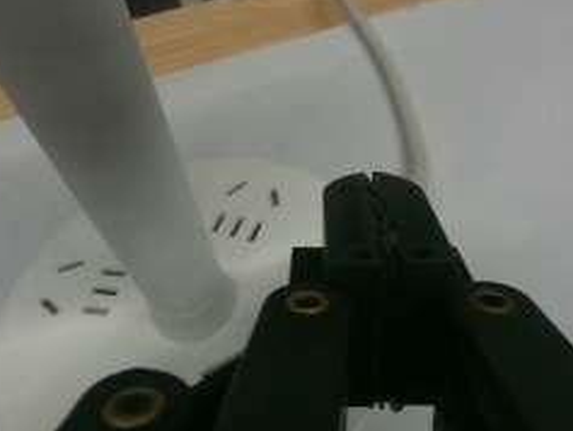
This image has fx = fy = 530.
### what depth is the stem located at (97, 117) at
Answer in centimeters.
Approximately 8.8 cm.

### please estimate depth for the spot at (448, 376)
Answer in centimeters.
Approximately 7.6 cm.

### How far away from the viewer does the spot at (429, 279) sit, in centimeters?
Approximately 7.7 cm.

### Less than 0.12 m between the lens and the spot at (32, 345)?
No.

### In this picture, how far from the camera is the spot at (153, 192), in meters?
Approximately 0.105 m.

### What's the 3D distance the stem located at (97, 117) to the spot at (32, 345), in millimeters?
Approximately 88 mm.

